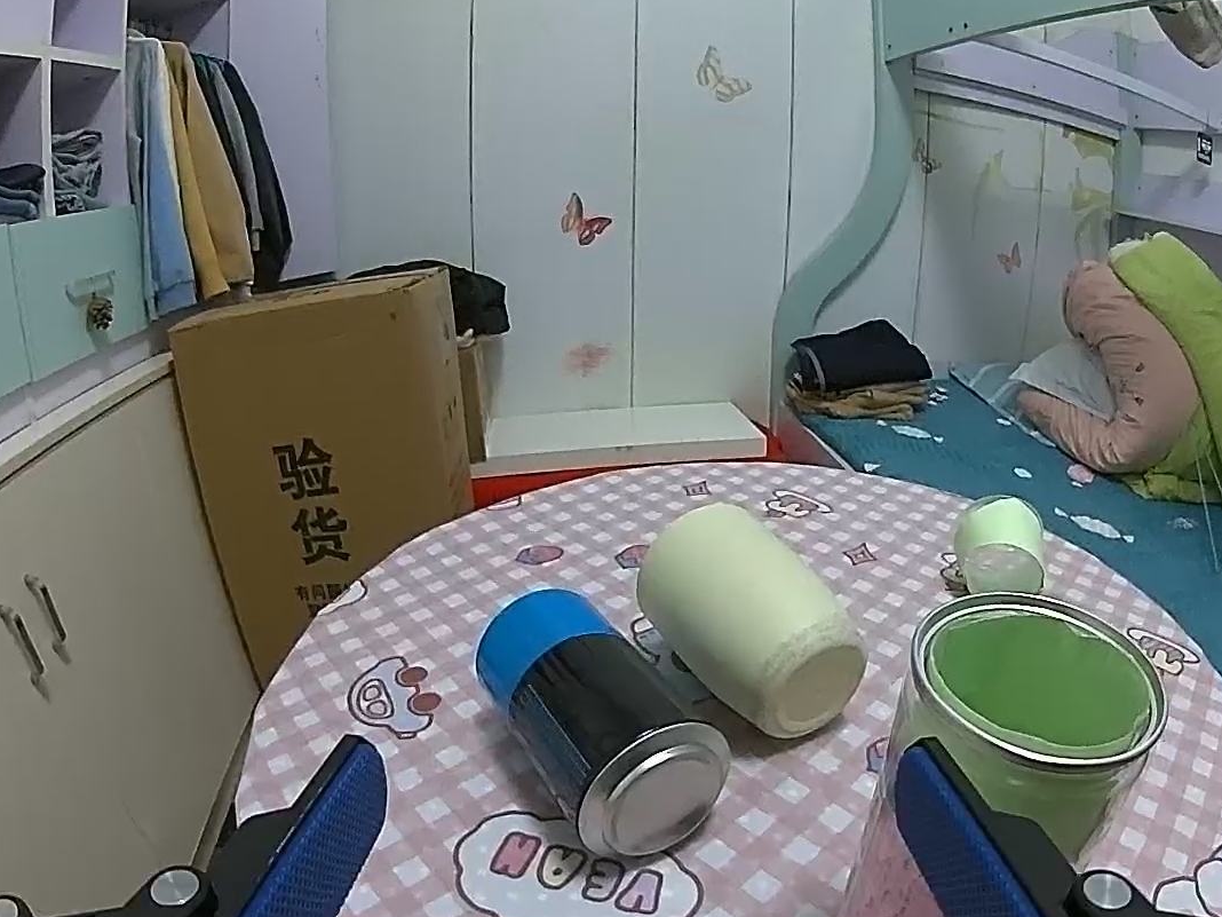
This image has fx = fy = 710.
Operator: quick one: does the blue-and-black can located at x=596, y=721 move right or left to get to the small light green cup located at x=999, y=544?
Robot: right
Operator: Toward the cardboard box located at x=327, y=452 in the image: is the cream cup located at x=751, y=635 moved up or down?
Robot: up
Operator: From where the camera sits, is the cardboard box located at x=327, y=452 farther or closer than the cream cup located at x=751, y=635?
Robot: farther
